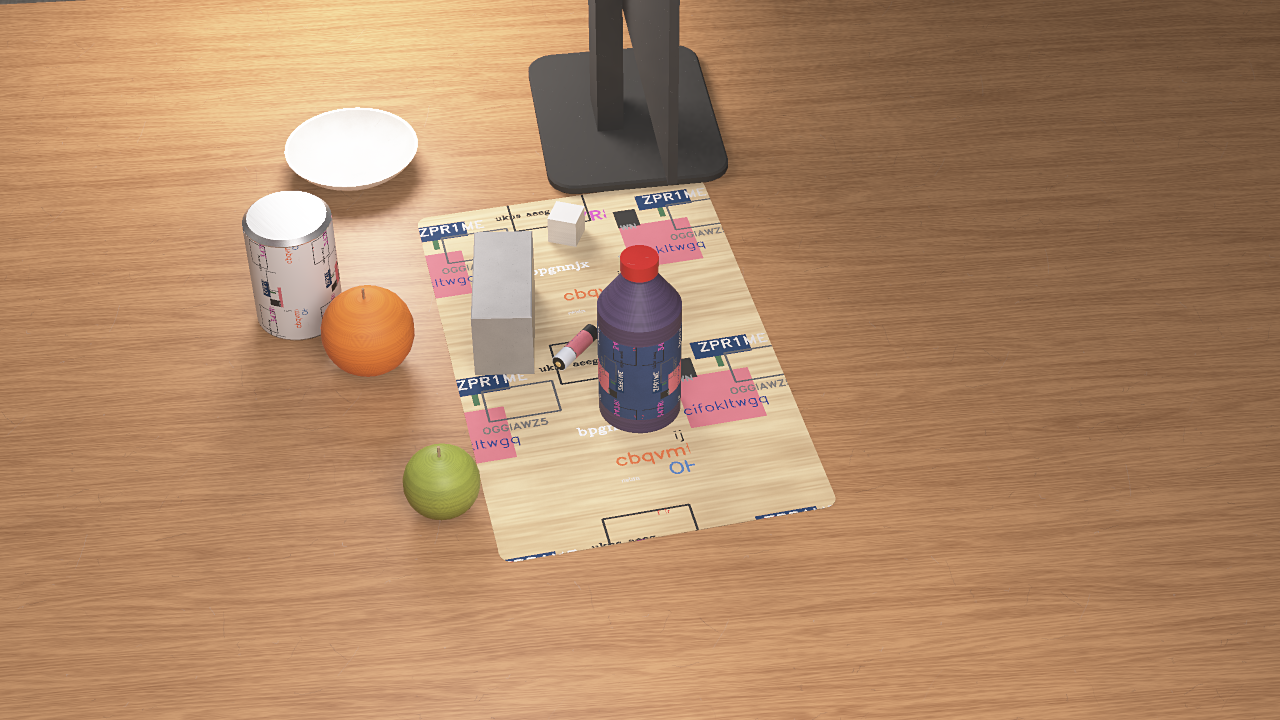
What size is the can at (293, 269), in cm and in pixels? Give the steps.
True size ≈ 12.7 cm
Edge pixels: (282, 191), (303, 339)
Size in the image = sqrt((303 - 282)^2 + (339 - 191)^2) = 149 px
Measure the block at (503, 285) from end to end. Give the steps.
True size ≈ 12.6 cm
Edge pixels: (503, 232), (503, 374)
Size in the image = 374 - 232 = 142 px
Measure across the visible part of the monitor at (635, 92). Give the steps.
True size ≈ 17.1 cm
Edge pixels: (535, 112), (704, 80)
Size in the image = sqrt((704 - 535)^2 + (112 - 80)^2) = 172 px
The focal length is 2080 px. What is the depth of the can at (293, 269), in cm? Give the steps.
Distance = focal length * true size / size in the image = 2080 * 12.7 / 149 = 177.3 cm
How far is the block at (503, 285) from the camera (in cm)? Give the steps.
Distance = focal length * true size / size in the image = 2080 * 12.6 / 142 = 184.6 cm
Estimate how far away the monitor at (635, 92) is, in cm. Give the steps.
Distance = focal length * true size / size in the image = 2080 * 17.1 / 172 = 206.8 cm
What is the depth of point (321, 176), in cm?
193.8
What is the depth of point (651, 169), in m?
1.936
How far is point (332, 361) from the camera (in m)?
1.755
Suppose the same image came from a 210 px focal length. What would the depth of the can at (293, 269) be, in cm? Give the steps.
Distance = focal length * true size / size in the image = 210 * 12.7 / 149 = 17.9 cm
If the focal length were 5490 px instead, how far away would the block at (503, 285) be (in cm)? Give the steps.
Distance = focal length * true size / size in the image = 5490 * 12.6 / 142 = 487.1 cm
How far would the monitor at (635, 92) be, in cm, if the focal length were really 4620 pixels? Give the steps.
Distance = focal length * true size / size in the image = 4620 * 17.1 / 172 = 459.3 cm
